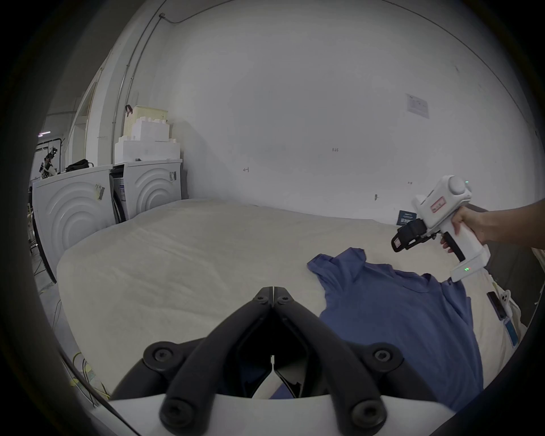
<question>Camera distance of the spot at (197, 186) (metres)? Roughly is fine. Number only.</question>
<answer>1.36</answer>
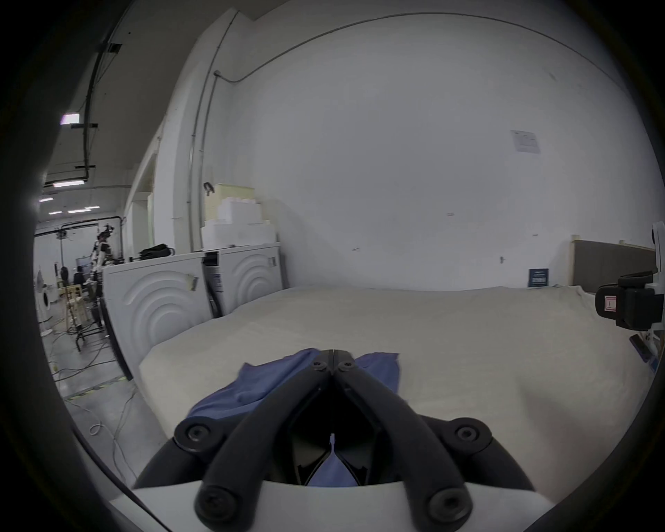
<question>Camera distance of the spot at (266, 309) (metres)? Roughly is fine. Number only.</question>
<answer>0.96</answer>
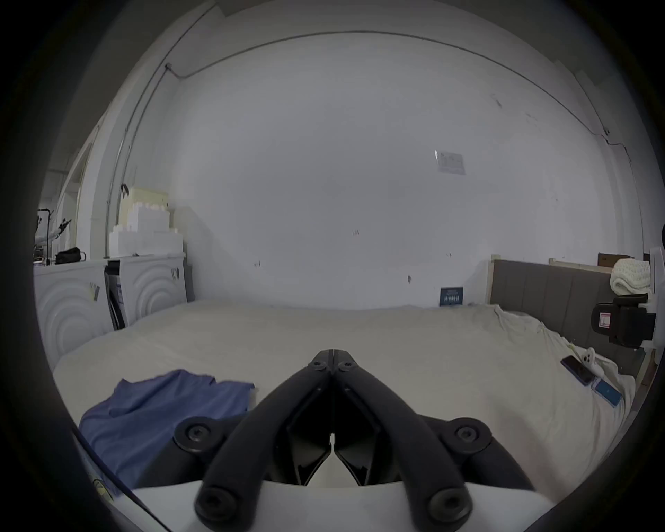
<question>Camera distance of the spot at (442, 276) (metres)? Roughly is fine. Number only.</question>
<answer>1.14</answer>
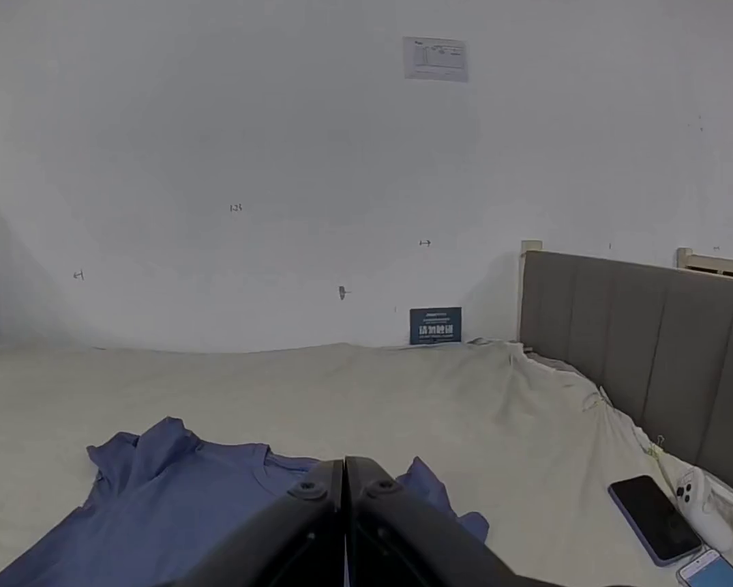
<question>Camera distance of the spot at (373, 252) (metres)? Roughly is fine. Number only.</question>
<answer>1.24</answer>
